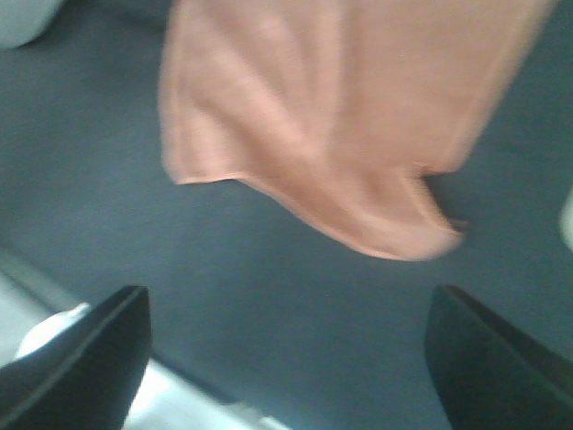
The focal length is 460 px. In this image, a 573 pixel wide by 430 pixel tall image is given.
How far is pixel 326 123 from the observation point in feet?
1.362

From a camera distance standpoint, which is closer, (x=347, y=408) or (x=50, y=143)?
(x=347, y=408)

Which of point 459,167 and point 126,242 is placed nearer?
point 459,167

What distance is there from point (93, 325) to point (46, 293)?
0.443 meters

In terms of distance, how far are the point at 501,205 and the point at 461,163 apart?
0.047m

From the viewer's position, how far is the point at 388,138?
40.3 centimetres

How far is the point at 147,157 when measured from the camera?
0.460 metres

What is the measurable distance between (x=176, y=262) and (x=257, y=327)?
0.100 m

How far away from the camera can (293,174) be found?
0.422 meters

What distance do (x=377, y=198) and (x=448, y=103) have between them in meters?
0.101

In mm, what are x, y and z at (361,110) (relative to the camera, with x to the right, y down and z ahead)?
(67, -94, 409)

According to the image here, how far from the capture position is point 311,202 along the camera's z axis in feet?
1.369

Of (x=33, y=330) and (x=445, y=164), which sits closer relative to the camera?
(x=445, y=164)

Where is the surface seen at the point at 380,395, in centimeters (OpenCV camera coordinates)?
(8.0, 15.3, 39.8)

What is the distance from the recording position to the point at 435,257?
15.40 inches

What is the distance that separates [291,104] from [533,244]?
23.8 centimetres

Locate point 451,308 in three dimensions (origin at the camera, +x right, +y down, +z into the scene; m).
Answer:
(0.038, 0.021, 0.106)

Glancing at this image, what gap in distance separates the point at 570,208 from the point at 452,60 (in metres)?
0.155

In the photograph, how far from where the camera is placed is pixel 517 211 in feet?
1.239

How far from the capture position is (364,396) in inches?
15.79

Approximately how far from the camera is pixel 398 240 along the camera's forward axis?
0.396 m
